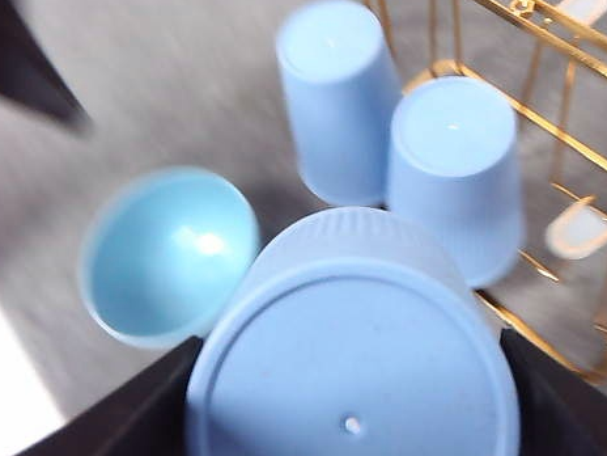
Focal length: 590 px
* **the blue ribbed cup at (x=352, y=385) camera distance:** 9.8 cm
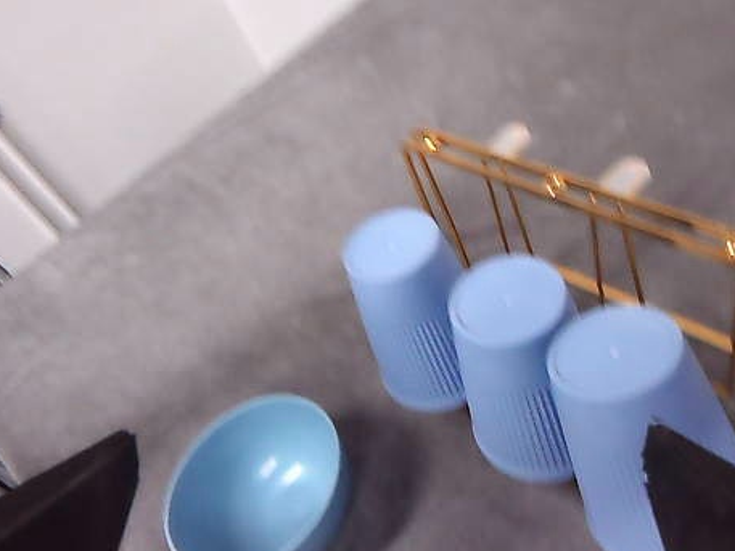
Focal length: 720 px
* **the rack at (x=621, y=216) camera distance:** 32.1 cm
